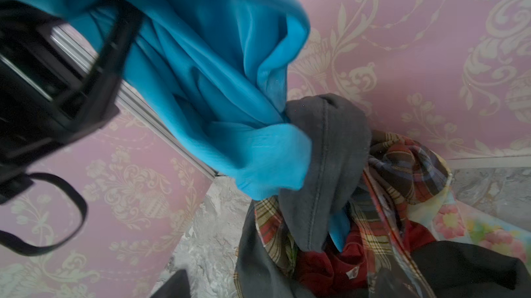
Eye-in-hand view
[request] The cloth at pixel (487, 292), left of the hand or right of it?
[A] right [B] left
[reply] [A] right
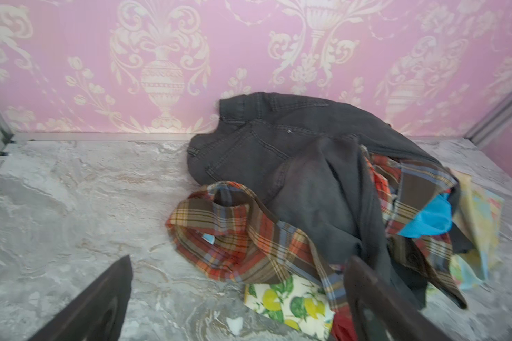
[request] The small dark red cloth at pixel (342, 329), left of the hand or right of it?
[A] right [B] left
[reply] [A] right
